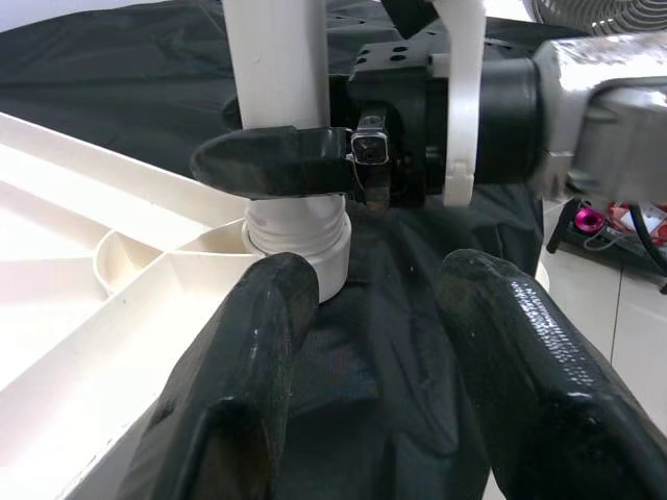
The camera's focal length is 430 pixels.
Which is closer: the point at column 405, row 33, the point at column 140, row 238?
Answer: the point at column 405, row 33
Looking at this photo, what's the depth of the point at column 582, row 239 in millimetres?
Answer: 1065 millimetres
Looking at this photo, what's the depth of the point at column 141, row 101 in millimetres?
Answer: 378 millimetres
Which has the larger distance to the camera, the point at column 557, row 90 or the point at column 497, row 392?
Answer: the point at column 557, row 90
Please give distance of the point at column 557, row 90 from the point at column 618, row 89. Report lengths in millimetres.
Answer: 19 millimetres
